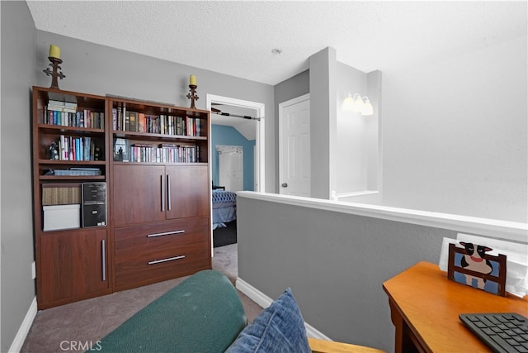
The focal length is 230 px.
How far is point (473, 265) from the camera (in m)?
0.735
